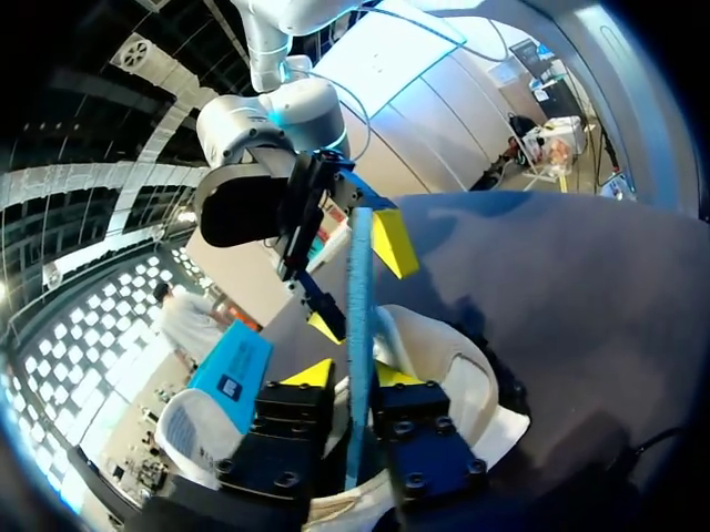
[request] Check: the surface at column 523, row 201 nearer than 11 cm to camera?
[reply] no
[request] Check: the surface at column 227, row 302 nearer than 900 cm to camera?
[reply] yes
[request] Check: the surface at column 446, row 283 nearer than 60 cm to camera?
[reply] yes
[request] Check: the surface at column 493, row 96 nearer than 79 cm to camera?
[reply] no
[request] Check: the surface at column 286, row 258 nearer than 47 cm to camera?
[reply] yes
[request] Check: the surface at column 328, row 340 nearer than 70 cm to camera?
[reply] yes
